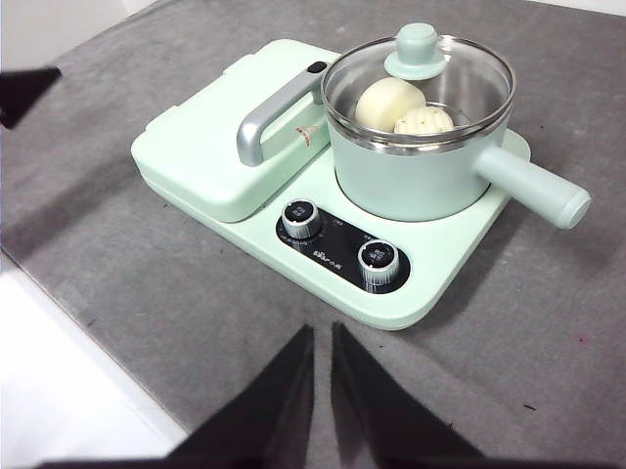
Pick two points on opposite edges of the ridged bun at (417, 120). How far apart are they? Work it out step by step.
Real size ~ 4.6 cm
Edges: (397, 120), (452, 120)
Size in pixels = 452 - 397 = 55 px
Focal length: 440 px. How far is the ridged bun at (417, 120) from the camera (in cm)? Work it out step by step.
Distance from the camera = focal length * real size / size in pixels = 440 * 4.6 / 55 = 36.8 cm
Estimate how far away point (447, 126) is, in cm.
36.6
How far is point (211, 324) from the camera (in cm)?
41.6
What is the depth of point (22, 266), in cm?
49.3
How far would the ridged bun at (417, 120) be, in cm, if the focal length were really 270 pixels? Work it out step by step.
Distance from the camera = focal length * real size / size in pixels = 270 * 4.6 / 55 = 22.6 cm
